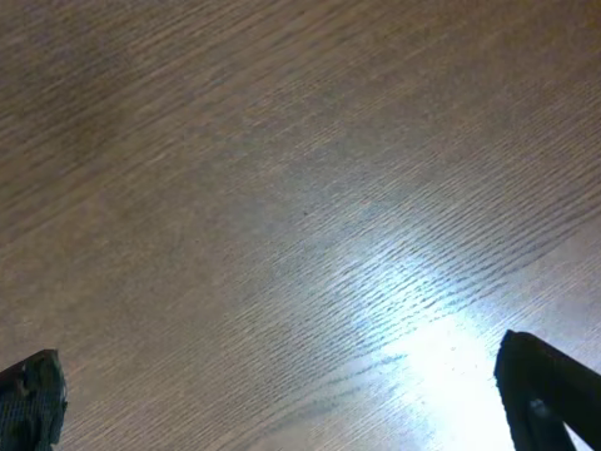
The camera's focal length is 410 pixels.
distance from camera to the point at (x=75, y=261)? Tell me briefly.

The depth is 0.176 m.

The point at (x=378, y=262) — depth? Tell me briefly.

Roughly 0.223 m.

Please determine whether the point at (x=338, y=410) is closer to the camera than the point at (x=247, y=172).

no

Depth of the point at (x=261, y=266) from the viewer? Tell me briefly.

The point at (x=261, y=266) sits about 0.203 m away.

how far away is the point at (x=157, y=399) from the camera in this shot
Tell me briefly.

Around 0.200 m.

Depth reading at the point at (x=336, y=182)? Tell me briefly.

Estimated at 0.207 m.

